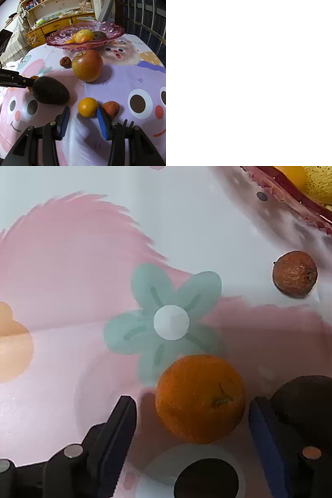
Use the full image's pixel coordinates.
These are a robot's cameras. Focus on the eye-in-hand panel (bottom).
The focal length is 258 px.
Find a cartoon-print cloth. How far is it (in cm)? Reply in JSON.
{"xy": [57, 255], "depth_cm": 13.9}
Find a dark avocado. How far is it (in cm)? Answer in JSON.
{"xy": [318, 416], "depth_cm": 10.7}
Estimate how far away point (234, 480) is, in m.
0.140
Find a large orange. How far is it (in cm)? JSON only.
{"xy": [200, 398], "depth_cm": 10.9}
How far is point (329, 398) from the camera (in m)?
0.112
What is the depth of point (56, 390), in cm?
12.7
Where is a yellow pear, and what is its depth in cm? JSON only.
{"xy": [327, 166], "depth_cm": 14.1}
